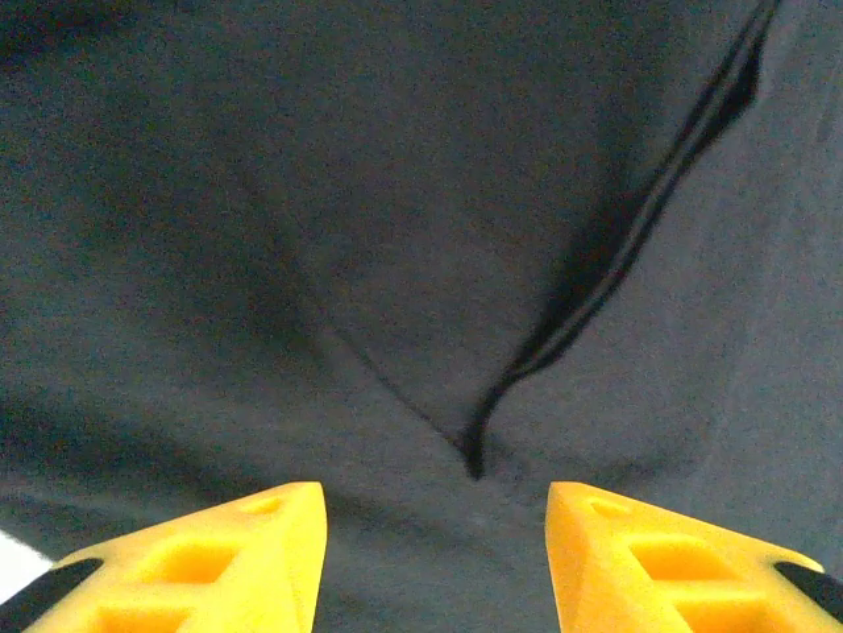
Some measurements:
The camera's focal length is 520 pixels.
Please tell me if, in the camera image, the end effector must shift up or down to be aimed at the t-shirt at (435, 260). Answer in a sentence.
It has to go up to point at the t-shirt at (435, 260).
Along the gripper's pointing direction, would the t-shirt at (435, 260) lie beyond a 1.6 in advance?
Yes
